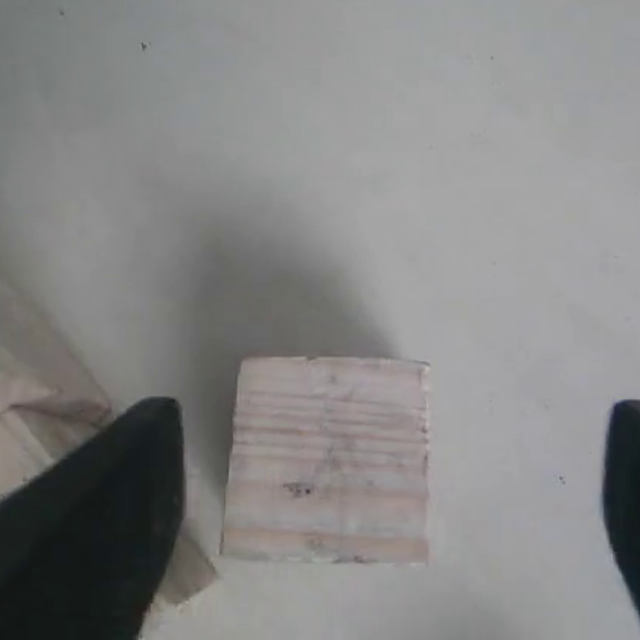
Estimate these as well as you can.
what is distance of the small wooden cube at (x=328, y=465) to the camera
Approx. 18.6 cm.
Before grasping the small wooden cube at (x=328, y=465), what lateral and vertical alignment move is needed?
Left 1.5 cm; down 4.4 cm.
